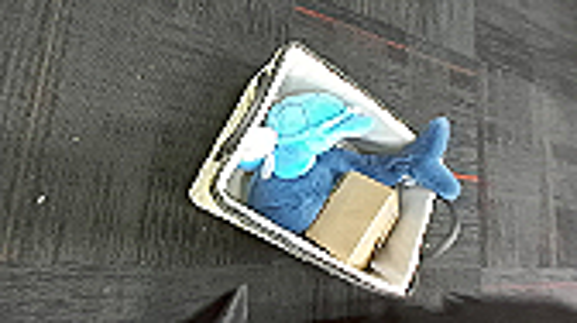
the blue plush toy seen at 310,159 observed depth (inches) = 18
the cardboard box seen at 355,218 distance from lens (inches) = 19
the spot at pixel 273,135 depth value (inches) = 19
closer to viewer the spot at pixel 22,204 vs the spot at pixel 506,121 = spot at pixel 22,204
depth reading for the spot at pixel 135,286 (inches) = 20
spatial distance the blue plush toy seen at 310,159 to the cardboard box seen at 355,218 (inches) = 5
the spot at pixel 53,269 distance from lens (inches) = 18
